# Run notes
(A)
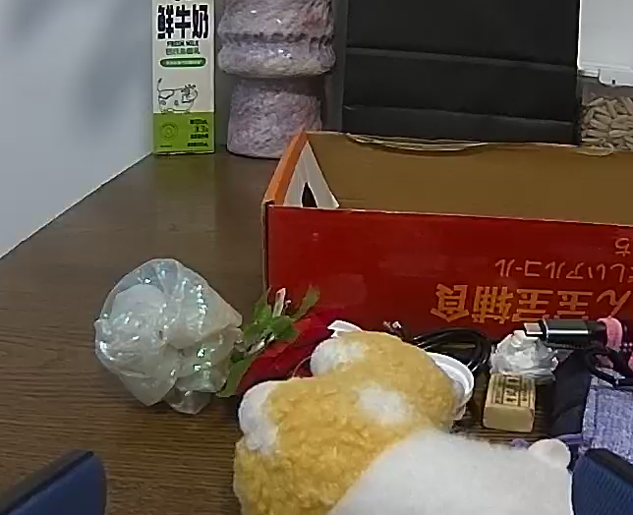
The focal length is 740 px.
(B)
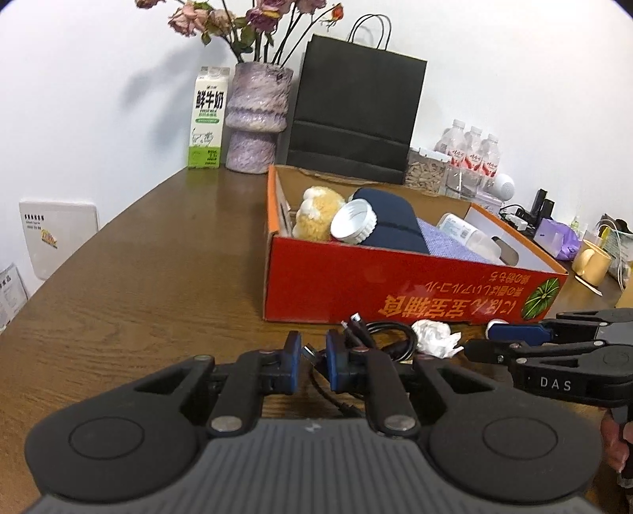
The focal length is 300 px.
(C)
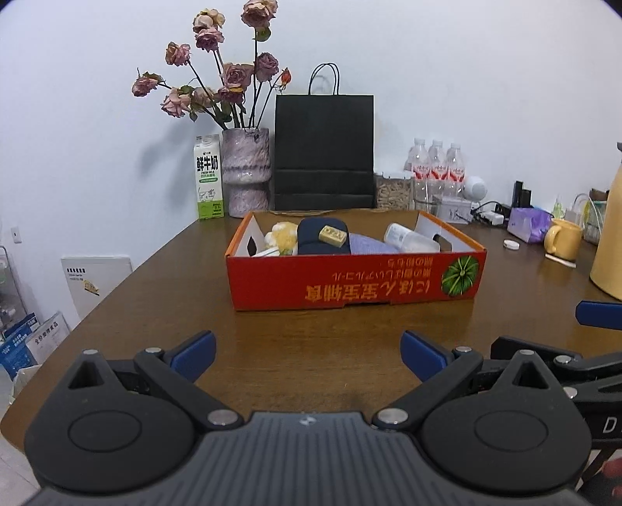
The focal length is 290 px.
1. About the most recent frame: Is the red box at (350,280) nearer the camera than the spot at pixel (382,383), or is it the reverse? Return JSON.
{"estimate": "spot at pixel (382,383)"}
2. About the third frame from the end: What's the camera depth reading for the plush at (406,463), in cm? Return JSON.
{"estimate_cm": 20.4}
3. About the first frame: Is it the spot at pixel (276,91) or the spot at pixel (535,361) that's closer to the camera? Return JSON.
{"estimate": "spot at pixel (535,361)"}
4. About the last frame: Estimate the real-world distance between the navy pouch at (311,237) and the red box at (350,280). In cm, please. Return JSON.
{"estimate_cm": 9.2}
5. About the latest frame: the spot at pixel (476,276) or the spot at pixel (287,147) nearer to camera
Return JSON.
{"estimate": "spot at pixel (476,276)"}
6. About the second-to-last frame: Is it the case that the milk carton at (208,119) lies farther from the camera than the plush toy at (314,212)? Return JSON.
{"estimate": true}
